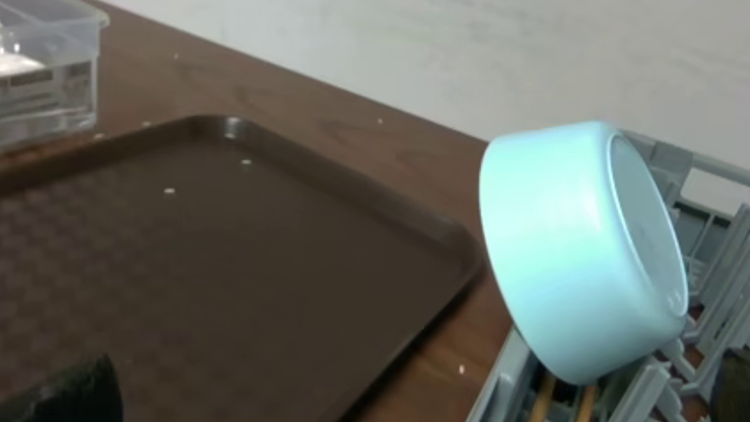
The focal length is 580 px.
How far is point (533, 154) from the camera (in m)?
0.24
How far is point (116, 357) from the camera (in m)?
0.30
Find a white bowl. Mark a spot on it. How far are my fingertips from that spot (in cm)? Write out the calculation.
Where the fingertips would meet: pixel (417, 403), depth ≈ 9.5 cm
White bowl: pixel (585, 253), depth ≈ 21.2 cm
Ahead = object depth - fingertip depth = 21.2 - 9.5 = 11.7 cm
Right of the fingertips ≈ 6.1 cm
Down from the fingertips ≈ -1.2 cm
Distance = √(ahead² + right² + down²) = √(11.7² + 6.1² + (-1.2)²) = 13.2 cm
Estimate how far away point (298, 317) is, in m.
0.35
